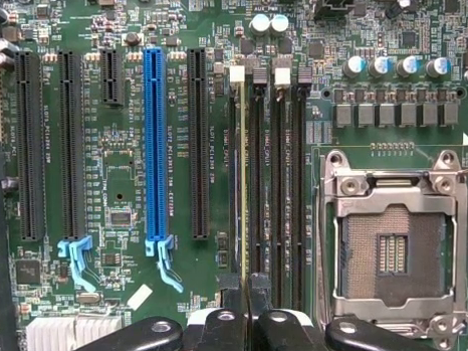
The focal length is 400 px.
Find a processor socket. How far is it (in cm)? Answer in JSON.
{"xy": [394, 250], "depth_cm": 19.7}
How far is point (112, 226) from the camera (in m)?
0.198
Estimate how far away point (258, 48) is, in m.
0.194
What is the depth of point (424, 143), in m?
0.196
